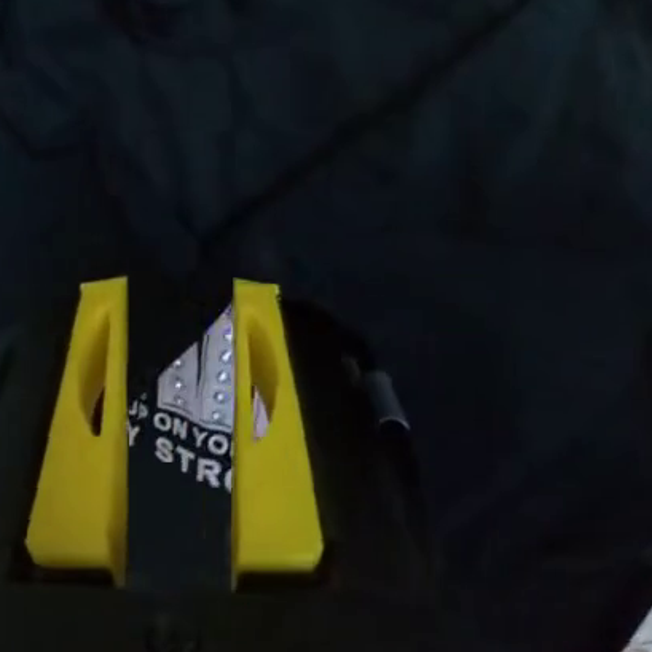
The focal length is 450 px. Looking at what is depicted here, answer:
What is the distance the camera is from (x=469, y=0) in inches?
5.21

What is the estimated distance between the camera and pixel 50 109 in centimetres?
19.1

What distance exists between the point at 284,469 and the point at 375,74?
0.140 metres

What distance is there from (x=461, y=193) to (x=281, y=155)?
0.070 meters

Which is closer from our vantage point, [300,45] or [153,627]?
[153,627]

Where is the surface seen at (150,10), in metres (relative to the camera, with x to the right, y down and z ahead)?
(-0.073, -0.149, 0.167)

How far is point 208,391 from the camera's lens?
8.28 inches

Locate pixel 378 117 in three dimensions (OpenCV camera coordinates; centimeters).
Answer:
(2.3, -7.5, 15.7)

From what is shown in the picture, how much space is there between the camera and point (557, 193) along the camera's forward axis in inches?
5.72

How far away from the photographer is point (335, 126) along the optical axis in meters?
0.162

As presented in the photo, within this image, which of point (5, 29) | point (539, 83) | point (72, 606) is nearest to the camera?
point (72, 606)

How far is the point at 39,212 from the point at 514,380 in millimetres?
253

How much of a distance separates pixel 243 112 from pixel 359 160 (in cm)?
5.2

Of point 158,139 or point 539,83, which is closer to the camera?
point 539,83

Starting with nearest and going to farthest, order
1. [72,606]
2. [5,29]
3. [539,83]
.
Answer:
[72,606] < [539,83] < [5,29]

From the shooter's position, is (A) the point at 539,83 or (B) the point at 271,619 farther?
(A) the point at 539,83

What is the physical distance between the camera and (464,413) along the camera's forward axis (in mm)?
179

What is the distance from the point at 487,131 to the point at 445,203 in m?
0.029

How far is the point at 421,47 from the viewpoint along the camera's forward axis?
5.62 inches

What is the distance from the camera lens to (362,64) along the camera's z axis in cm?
15.0

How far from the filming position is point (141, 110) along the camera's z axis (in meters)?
0.182

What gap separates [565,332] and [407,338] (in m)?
0.060

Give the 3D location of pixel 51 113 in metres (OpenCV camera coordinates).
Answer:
(-0.141, -0.116, 0.191)
